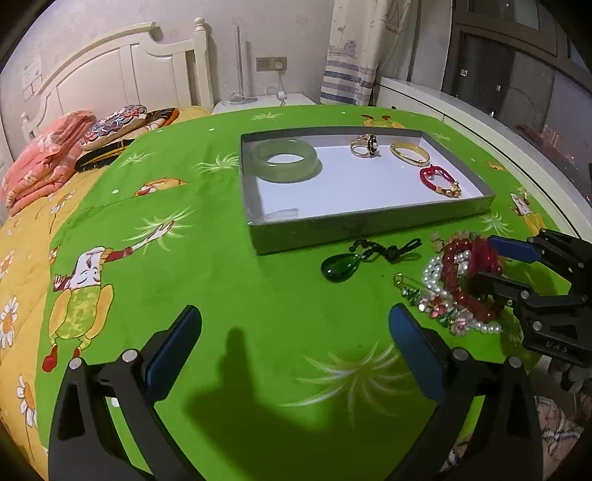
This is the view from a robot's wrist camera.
Has point column 352, row 204 got more than 400 millimeters of space between it and the camera?
=> No
Find the distance between point column 276, row 216 and the camera. (Unit: millimetres)
=> Somewhere near 202 millimeters.
the depth at point column 487, row 192, in millimetres?
=> The camera is 211 millimeters from point column 487, row 192.
What's the length of the vector from point column 294, row 310 to point column 352, row 204, in millimetres?
=> Around 121 millimeters.
Point column 459, row 190 — depth, in millimetres?
=> Depth: 235 millimeters.
Say how far point column 301, row 313 is from point column 276, row 216. (Unit: millimetres)
=> I get 92 millimeters.
